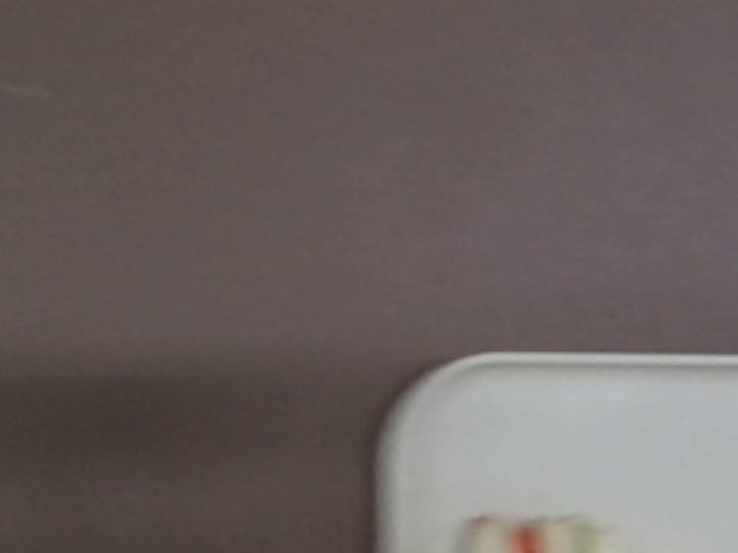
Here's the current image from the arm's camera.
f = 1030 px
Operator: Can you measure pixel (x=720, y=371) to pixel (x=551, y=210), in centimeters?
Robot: 7.4 cm
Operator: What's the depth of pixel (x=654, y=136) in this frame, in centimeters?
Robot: 32.2 cm
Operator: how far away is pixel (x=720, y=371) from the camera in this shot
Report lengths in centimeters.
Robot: 31.7 cm
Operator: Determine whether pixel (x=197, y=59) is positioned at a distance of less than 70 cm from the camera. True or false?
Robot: true
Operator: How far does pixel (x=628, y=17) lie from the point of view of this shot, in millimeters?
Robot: 324 mm
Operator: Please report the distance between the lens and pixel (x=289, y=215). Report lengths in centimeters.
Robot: 32.3 cm
